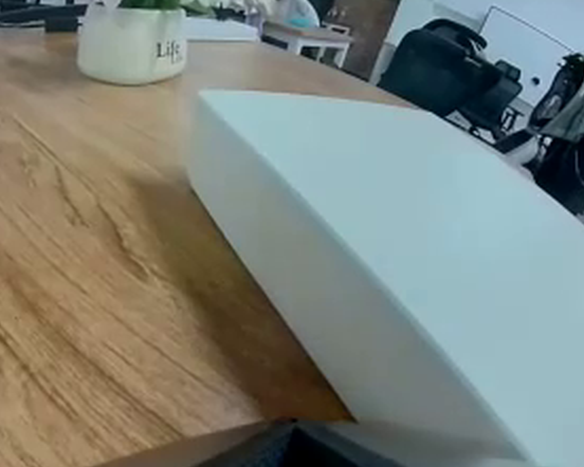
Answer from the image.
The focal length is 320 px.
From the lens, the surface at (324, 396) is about 118 mm away.
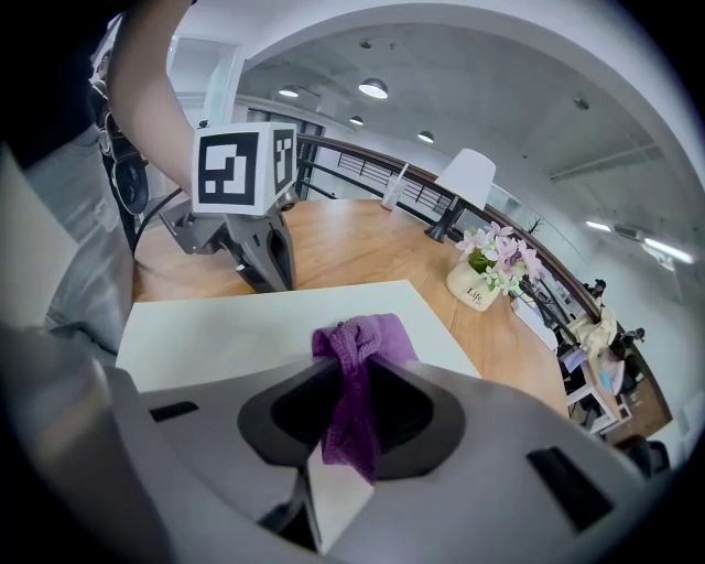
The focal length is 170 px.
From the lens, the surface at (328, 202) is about 568 mm away.
